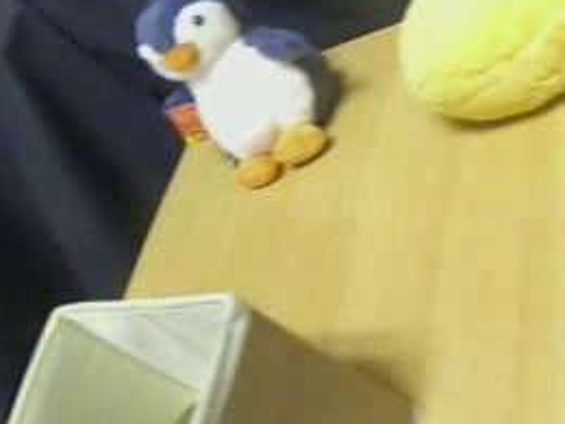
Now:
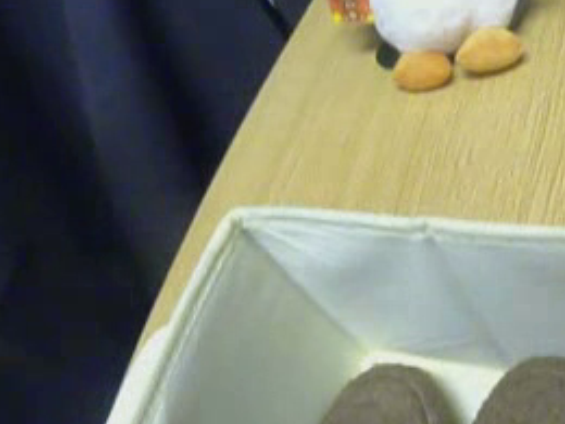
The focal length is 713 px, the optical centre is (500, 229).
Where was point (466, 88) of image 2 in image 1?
[291, 177]
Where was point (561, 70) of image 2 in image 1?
[357, 147]
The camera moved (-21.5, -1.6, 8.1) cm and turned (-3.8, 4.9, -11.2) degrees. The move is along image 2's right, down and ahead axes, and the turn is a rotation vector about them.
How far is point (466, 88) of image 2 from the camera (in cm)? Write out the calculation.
Match in image 1: (291, 177)
Lens distortion: too large to triangulate
Estimated depth ≈ 56.9 cm
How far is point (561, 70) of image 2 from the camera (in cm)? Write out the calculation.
Match in image 1: (357, 147)
Lens distortion: too large to triangulate
Estimated depth ≈ 55.3 cm
